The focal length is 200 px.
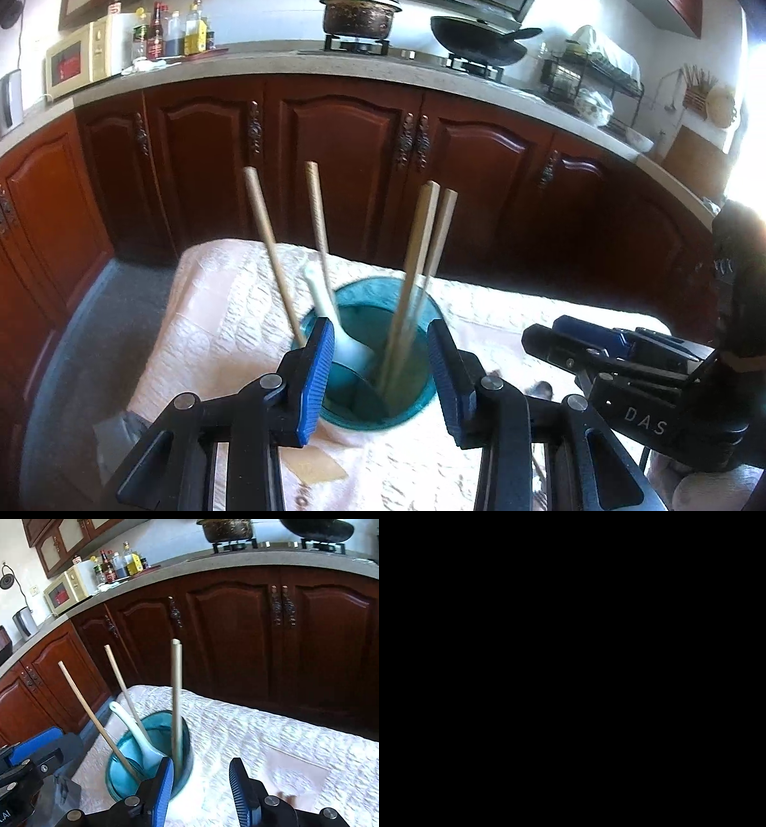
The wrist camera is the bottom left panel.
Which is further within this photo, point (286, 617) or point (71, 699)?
point (71, 699)

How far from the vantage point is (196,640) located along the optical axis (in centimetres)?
84.8

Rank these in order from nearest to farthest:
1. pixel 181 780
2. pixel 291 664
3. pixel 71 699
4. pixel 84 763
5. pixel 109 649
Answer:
pixel 181 780
pixel 109 649
pixel 84 763
pixel 291 664
pixel 71 699

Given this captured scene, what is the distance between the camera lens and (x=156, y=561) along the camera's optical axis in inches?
48.64

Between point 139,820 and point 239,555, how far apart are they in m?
0.678

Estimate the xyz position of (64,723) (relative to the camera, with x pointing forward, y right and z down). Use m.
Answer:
(1.083, -0.825, 0.285)

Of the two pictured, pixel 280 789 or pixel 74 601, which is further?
pixel 74 601

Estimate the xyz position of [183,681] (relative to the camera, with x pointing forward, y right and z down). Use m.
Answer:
(1.036, -0.030, 0.045)

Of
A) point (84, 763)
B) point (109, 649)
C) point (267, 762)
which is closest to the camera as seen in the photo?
point (109, 649)

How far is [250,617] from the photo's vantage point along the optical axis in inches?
26.91

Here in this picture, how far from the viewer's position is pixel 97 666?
1.303 meters

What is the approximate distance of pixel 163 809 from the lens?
78mm

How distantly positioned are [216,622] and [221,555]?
0.271 meters

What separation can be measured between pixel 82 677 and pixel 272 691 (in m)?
1.161

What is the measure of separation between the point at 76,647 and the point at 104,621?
34.2 centimetres

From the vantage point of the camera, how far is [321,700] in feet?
2.380

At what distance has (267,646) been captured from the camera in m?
0.723

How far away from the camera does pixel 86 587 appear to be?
3.787ft

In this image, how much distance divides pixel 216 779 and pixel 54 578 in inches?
78.73

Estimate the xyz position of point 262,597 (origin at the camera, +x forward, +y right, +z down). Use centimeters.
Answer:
(61.9, 24.2, -27.1)

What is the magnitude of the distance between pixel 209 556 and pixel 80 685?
1.092 metres

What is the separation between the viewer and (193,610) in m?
0.763
